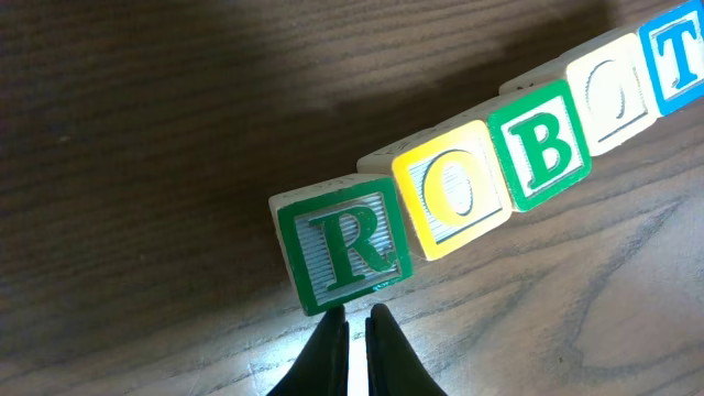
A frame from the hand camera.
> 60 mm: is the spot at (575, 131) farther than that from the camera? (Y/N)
Y
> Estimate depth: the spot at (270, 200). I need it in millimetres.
108 mm
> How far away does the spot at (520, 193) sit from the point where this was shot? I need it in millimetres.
99 mm
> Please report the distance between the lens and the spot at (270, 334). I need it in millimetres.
113 mm
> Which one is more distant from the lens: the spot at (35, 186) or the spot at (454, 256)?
the spot at (454, 256)
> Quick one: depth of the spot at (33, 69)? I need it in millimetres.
89 mm
